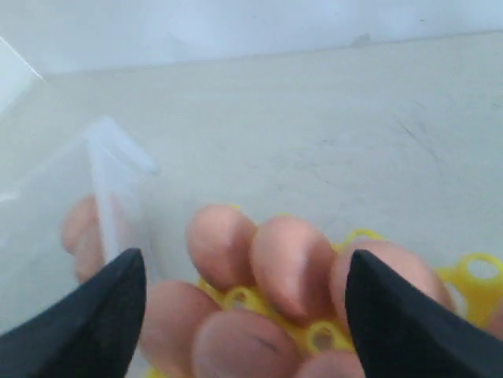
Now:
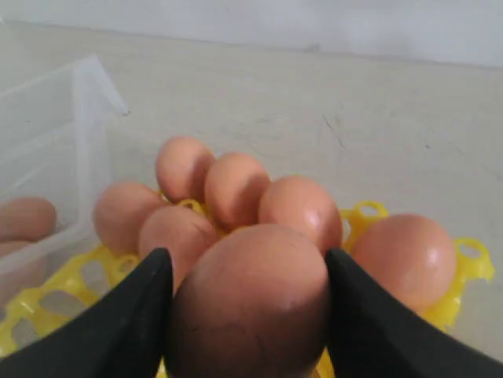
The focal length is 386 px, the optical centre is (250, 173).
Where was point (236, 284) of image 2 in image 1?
out of view
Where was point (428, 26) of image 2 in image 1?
out of view
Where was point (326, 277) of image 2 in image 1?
on the gripper
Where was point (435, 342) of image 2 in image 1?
on the gripper
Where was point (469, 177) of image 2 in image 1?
out of view
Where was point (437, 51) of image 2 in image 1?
out of view
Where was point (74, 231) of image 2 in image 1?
hidden
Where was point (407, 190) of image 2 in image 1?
out of view
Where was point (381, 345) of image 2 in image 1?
on the gripper
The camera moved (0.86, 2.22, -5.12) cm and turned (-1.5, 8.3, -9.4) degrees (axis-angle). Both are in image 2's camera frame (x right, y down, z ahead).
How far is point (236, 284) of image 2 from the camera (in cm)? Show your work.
Match in image 1: out of view, so can't triangulate
Depth by eye ≈ 8.9 cm
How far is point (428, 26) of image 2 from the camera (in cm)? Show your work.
Match in image 1: out of view, so can't triangulate
Depth by eye ≈ 34.1 cm
